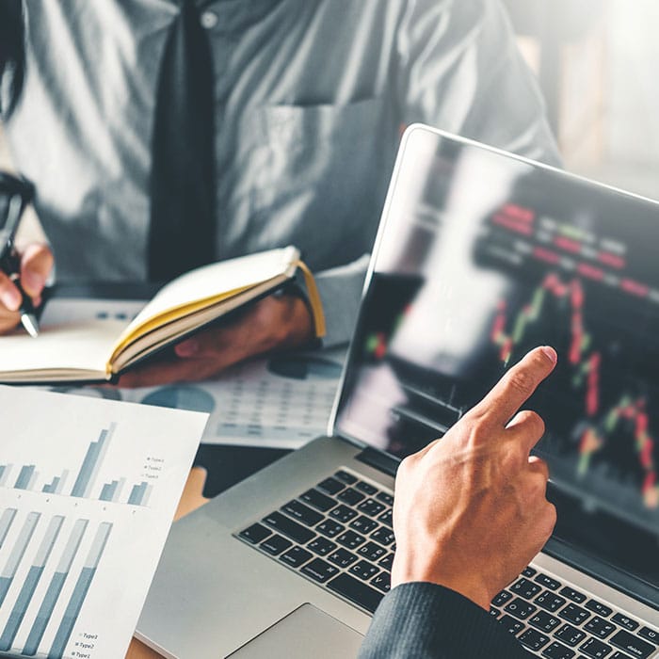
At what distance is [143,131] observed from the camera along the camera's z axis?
1275mm

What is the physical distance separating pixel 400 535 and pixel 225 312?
334 mm

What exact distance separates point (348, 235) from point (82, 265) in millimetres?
412

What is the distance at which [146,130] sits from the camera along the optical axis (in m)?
1.27

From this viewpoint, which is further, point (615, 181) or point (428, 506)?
point (615, 181)

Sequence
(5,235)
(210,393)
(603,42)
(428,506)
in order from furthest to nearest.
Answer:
(603,42) → (5,235) → (210,393) → (428,506)

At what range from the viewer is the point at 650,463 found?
0.68 meters

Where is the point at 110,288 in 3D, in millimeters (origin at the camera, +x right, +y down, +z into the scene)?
(-283, -53, 1145)

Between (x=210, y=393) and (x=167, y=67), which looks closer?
(x=210, y=393)

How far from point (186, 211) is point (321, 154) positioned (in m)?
0.21

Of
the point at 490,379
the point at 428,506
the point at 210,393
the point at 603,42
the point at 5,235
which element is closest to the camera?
the point at 428,506

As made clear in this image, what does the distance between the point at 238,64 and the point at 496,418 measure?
0.81 meters

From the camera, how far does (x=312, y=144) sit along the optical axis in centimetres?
130

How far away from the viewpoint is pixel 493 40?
3.94 ft

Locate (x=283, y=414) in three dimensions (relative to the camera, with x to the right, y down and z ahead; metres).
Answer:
(-0.05, 0.09, 0.92)

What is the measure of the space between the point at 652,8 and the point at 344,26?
2.12 m

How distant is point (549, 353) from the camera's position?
646 mm

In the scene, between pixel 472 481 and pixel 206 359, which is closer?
pixel 472 481

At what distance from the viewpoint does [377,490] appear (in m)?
0.77

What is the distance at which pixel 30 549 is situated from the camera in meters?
0.64

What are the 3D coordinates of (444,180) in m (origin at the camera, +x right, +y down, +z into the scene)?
(0.10, -0.13, 0.77)

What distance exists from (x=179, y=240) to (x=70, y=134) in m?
0.24

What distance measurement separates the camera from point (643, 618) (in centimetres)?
66
